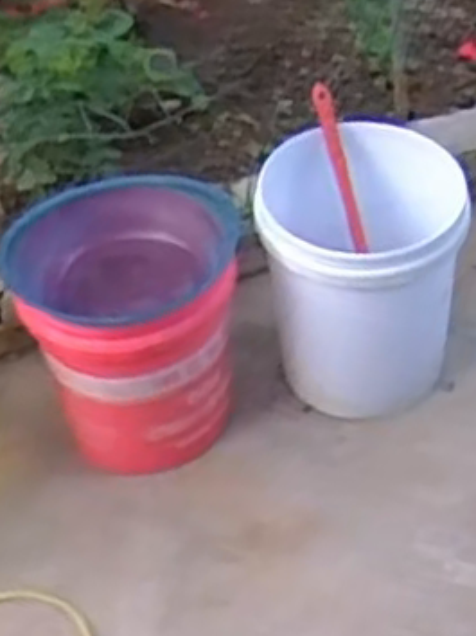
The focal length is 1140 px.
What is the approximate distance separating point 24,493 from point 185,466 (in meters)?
0.24

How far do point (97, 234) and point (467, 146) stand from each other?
78.2 centimetres

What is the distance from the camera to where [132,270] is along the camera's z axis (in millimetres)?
1754

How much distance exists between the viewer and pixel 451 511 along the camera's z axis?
1709mm

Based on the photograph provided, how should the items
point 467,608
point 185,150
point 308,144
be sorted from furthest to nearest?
point 185,150, point 308,144, point 467,608

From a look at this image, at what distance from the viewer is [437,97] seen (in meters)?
2.32

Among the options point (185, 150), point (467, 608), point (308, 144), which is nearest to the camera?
point (467, 608)

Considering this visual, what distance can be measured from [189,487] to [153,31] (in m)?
1.18

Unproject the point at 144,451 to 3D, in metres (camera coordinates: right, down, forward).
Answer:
(-0.140, 0.202, 1.792)

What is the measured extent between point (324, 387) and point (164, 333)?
1.131ft

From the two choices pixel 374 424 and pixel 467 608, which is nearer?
pixel 467 608

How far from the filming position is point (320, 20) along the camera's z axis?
2.51 meters

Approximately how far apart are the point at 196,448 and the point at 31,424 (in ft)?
1.35

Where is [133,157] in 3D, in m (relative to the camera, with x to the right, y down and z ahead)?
(-0.190, -0.297, 2.123)

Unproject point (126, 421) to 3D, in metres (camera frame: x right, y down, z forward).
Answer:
(-0.163, 0.151, 1.738)

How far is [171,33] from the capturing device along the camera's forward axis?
8.424ft

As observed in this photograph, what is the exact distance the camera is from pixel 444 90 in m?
2.31

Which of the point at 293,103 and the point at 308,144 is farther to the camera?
the point at 293,103

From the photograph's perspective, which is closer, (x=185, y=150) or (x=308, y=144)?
(x=308, y=144)

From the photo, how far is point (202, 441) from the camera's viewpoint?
5.943ft

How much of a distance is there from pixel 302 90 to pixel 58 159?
53.0cm

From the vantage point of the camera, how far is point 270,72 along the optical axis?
2.37 m

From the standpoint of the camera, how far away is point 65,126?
1.84m
